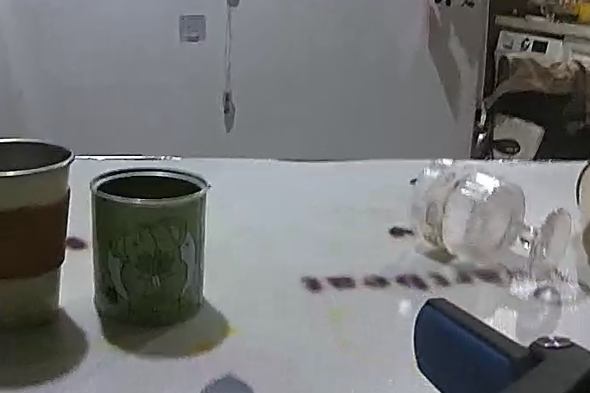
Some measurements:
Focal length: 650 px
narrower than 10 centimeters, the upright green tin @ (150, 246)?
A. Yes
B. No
A
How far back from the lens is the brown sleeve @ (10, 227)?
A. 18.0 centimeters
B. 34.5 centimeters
B
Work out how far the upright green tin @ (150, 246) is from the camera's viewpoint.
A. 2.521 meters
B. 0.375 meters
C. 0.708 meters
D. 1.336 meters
B
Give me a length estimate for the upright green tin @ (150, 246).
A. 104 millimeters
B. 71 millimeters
A
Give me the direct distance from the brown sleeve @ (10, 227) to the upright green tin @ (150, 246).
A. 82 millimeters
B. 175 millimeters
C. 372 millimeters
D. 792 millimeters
A
